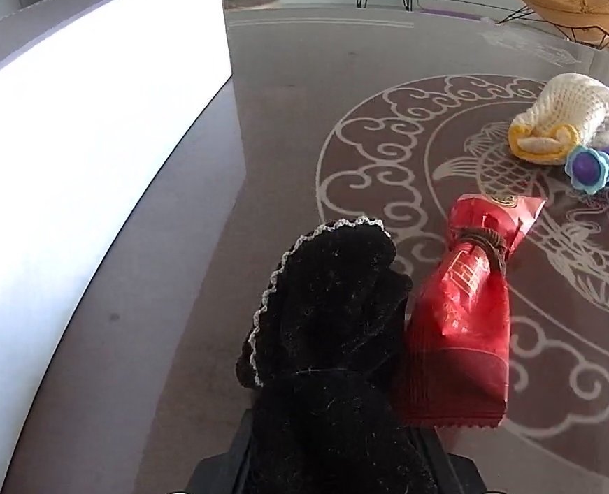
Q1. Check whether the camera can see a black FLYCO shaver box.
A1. No.

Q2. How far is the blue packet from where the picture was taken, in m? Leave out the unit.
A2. Not found.

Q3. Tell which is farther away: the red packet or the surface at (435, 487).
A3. red packet

